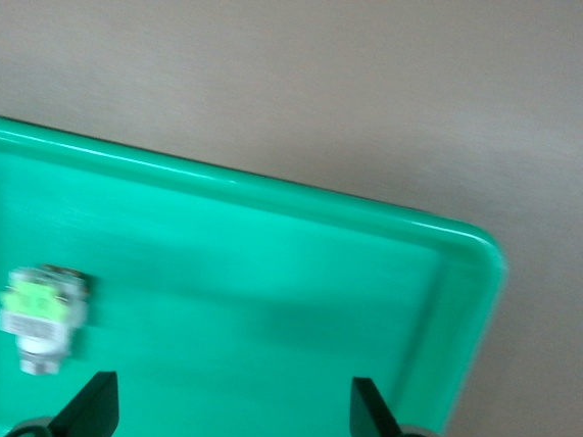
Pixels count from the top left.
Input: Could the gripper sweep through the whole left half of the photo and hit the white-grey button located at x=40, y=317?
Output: yes
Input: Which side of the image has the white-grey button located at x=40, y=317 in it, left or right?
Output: left
